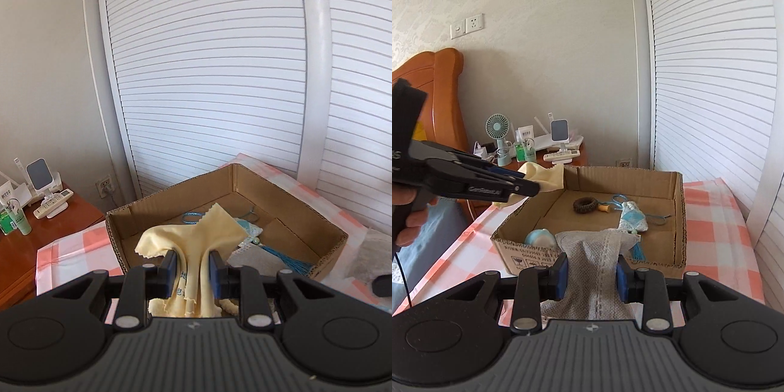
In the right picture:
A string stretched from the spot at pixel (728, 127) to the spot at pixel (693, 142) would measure 19.9 cm.
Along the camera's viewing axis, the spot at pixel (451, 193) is 15.3 cm out.
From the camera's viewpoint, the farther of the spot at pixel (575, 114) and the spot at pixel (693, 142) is the spot at pixel (575, 114).
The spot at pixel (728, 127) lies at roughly 45.2 cm from the camera.
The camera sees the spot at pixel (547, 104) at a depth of 96.6 cm.
